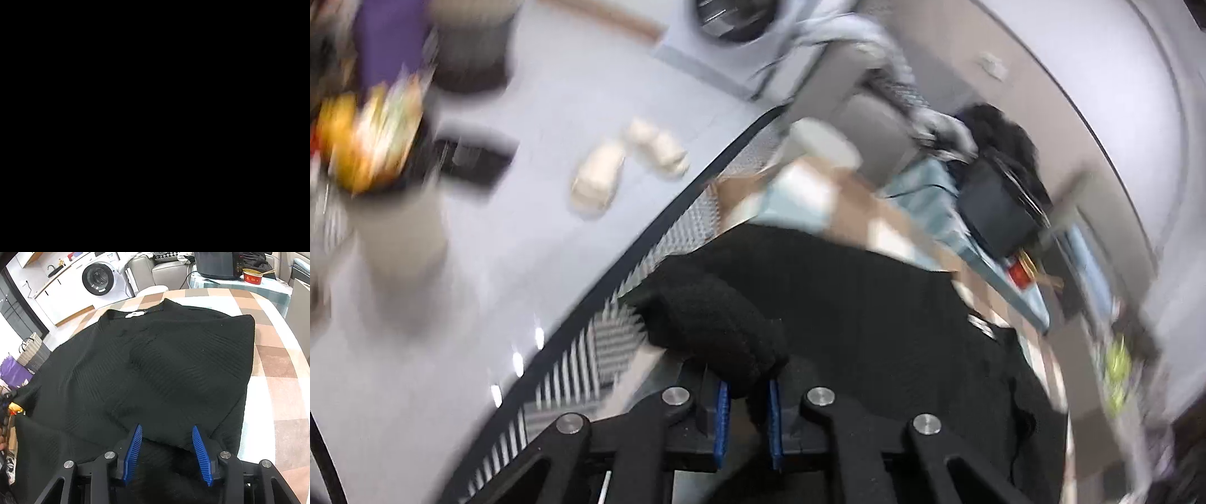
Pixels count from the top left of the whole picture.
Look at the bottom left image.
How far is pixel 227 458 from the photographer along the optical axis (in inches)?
2.54

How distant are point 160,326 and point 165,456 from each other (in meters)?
0.219

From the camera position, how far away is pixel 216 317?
0.743ft

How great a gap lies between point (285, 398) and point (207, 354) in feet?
0.416

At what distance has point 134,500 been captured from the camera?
0.339 feet

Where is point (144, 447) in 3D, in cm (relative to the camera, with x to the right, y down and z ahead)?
(-1.2, 7.4, 13.9)

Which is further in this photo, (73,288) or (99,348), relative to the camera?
(73,288)

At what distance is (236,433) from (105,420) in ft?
0.520

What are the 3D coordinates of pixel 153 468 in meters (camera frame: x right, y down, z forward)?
(-0.003, 0.090, 0.123)

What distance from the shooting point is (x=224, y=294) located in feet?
1.015

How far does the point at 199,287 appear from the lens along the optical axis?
2.009ft

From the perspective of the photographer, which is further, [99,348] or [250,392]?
[99,348]

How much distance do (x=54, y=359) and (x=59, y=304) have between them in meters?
2.209

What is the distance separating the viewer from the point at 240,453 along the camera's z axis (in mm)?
117

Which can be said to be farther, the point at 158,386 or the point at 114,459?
the point at 158,386

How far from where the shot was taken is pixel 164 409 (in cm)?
16.0

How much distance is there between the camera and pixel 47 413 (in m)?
0.232
